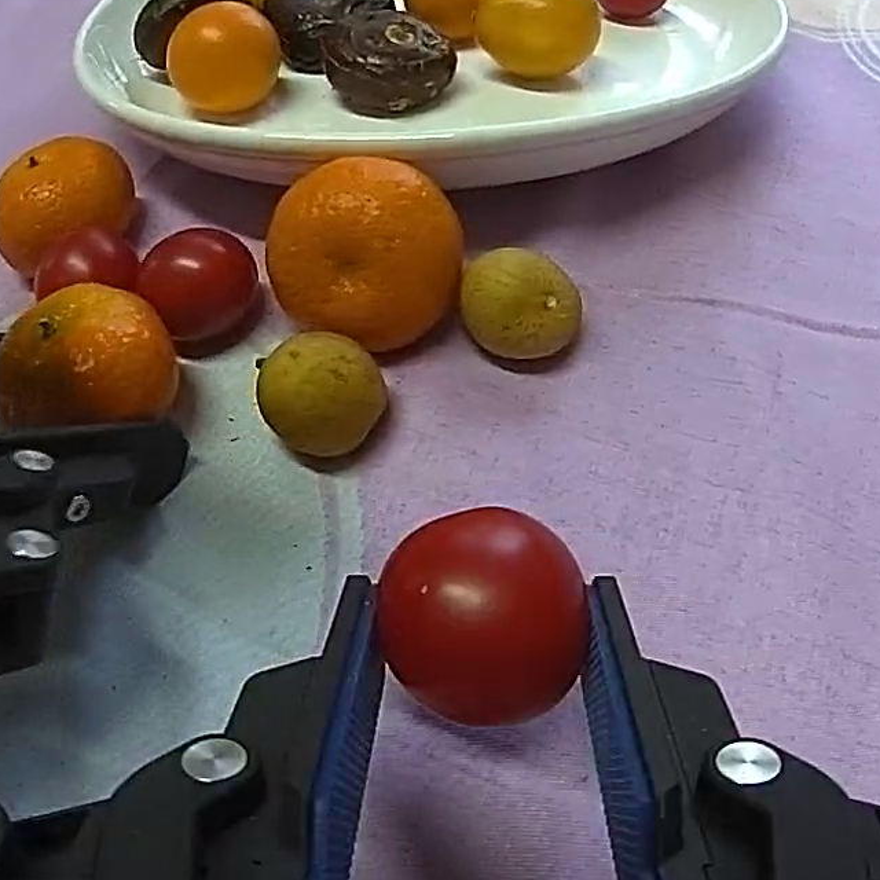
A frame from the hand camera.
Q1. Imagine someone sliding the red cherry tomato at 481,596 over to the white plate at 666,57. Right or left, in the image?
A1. right

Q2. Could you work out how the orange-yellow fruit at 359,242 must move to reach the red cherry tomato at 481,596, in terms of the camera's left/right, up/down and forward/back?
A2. right: 0.026 m, down: 0.057 m and back: 0.073 m

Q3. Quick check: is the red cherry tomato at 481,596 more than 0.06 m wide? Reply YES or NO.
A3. NO

